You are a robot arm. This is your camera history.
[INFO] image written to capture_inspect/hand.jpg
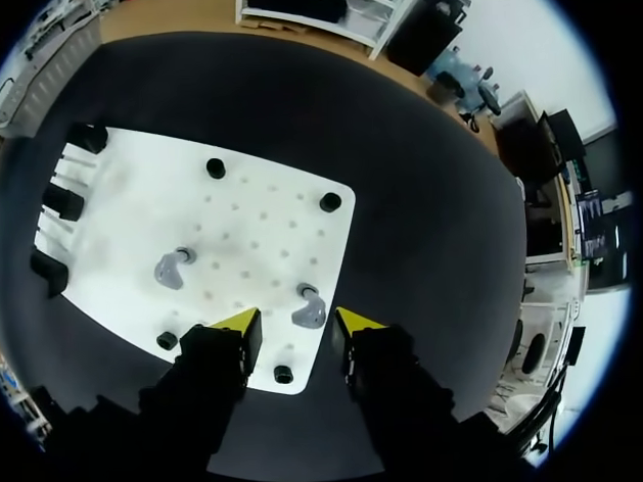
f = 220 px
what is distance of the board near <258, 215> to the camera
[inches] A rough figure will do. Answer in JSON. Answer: {"estimate_in": 5}
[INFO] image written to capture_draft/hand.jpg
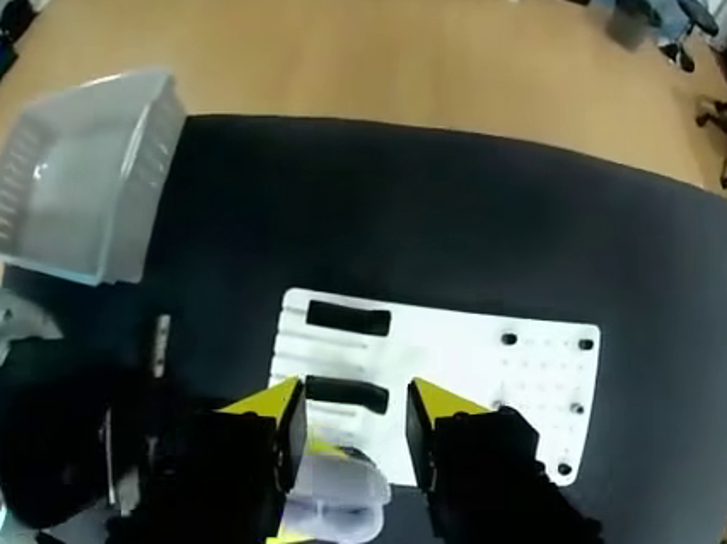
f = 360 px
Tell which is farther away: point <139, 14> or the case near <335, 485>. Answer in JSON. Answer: {"estimate": "point <139, 14>"}
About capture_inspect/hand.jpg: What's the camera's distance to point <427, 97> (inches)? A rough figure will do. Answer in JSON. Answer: {"estimate_in": 54}
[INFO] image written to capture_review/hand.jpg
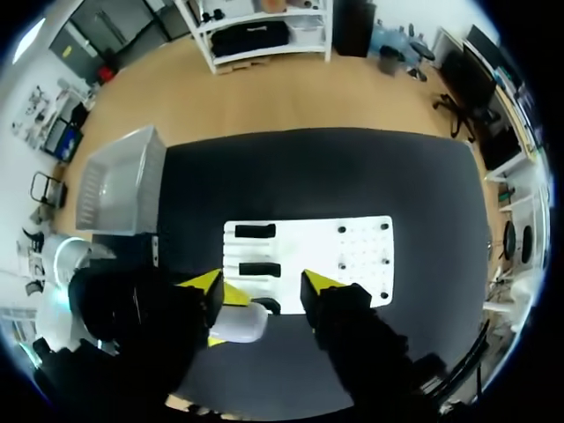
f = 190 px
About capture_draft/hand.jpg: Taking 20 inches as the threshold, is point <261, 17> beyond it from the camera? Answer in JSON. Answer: {"estimate": true}
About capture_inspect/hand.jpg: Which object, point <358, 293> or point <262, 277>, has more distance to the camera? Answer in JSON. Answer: {"estimate": "point <358, 293>"}
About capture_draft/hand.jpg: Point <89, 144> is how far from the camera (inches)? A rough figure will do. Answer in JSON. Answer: {"estimate_in": 15}
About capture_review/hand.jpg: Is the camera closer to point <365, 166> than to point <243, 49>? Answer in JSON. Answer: {"estimate": true}
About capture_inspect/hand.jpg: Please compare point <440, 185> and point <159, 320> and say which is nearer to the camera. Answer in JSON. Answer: {"estimate": "point <159, 320>"}
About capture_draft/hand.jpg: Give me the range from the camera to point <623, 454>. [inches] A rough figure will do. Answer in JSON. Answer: {"estimate_in": 10}
